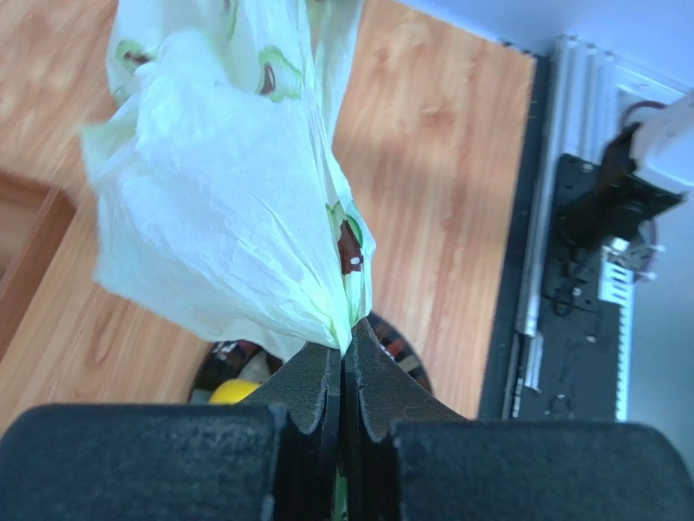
**What's the depth to pixel <431, 188>? Roughly is fine.**
Approx. 54 cm

**Please report the distance between the lens and pixel <378, 362>. Roughly is fine.**
Approx. 10 cm

**Which sits closer to the camera, pixel <615, 409> or pixel <27, 239>, in this frame?**
Pixel <27, 239>

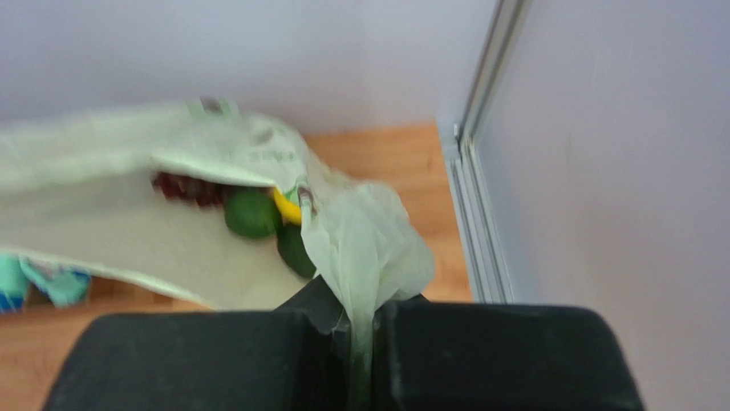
**What's the depth to pixel <319, 128>? Roughly is fine.**
Approx. 62 cm

**Please report the distance between the lens and pixel <639, 20>. Roughly is fine.**
Approx. 26 cm

**Which sits closer to the camera, pixel <660, 36> or pixel <501, 104>, in this frame?**
Pixel <660, 36>

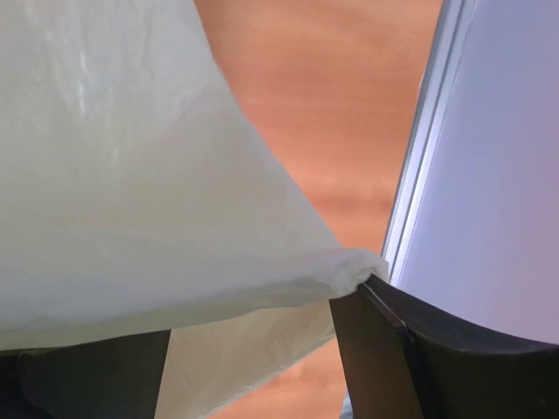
**What's the depth to pixel <209, 95>? Roughly is fine.**
Approx. 24 cm

**Please report the distance between the lens and pixel <530, 102>. Roughly is fine.**
Approx. 30 cm

**Which sits closer to the camera, pixel <466, 264> or pixel <135, 126>, in this frame?**
Pixel <135, 126>

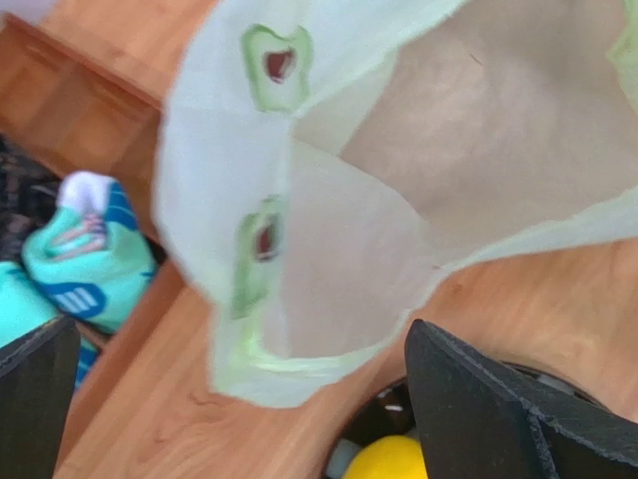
**What's the depth to the wooden compartment box at <5, 104>? Roughly is fine.**
Approx. 51 cm

**Please report the distance between the lens and pixel <160, 371>. Roughly is fine.**
Approx. 45 cm

**Which sits closer to the camera, pixel <229, 424> or pixel <15, 308>, in this frame?**
Pixel <15, 308>

